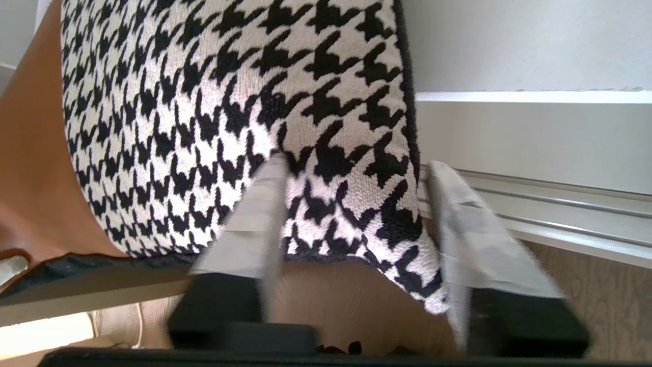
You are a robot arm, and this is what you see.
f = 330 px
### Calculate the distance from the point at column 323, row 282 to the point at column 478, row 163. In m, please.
0.497 meters

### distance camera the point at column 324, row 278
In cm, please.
86.4 centimeters

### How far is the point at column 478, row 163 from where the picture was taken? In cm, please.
57.2 centimeters

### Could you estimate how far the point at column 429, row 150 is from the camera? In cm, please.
62.6 centimeters

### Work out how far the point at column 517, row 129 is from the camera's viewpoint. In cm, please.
53.9 centimeters

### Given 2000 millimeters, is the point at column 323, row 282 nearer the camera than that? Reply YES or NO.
YES

